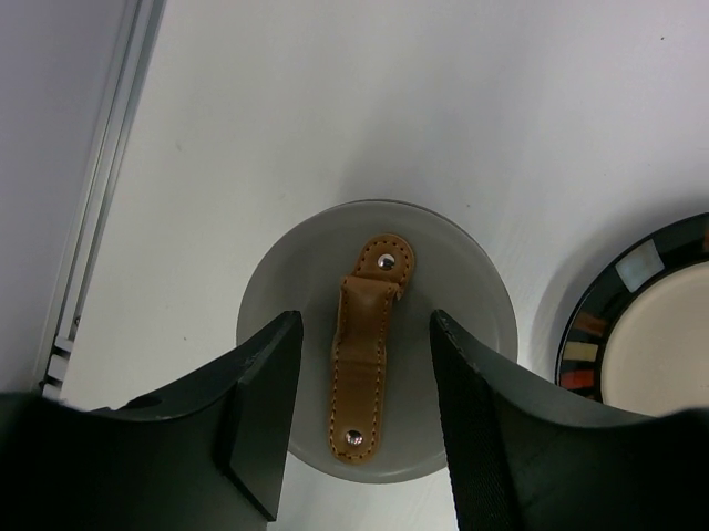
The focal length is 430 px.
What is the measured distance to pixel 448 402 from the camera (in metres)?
0.119

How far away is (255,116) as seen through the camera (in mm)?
325

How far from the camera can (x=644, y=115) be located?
11.06 inches

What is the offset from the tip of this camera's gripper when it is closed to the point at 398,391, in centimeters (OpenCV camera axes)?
(1.3, 2.7, 1.1)

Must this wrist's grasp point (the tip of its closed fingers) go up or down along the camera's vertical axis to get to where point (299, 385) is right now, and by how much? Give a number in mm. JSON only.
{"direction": "down", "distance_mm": 27}

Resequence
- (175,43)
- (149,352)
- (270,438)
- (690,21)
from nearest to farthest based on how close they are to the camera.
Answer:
(270,438), (690,21), (175,43), (149,352)

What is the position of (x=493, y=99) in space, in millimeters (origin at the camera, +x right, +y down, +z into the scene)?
(92, -115, 296)

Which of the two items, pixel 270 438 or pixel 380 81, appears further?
pixel 380 81

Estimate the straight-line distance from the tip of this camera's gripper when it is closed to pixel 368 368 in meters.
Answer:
0.018

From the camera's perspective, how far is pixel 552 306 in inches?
11.82

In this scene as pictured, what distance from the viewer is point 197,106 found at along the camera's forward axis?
1.088 feet

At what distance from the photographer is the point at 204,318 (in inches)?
13.57

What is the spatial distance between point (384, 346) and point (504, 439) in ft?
0.285

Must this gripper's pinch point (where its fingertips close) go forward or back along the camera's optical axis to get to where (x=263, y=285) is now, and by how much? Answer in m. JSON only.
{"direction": "forward", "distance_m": 0.022}

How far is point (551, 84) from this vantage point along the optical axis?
289mm

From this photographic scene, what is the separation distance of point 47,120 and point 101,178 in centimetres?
5.9

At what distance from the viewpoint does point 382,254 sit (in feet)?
0.516

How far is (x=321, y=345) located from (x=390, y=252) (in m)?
0.044

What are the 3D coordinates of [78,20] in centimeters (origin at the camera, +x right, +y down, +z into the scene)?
(-22.6, -19.7, 34.3)

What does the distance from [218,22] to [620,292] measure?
0.343 metres

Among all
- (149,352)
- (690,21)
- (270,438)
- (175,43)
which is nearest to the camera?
(270,438)

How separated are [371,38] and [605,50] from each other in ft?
0.514

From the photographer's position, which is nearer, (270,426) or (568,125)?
(270,426)

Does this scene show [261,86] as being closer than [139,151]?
Yes

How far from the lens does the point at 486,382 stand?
3.34 inches

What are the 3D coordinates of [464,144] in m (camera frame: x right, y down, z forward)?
(0.073, -0.085, 0.301)

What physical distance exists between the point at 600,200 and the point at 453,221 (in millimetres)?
99
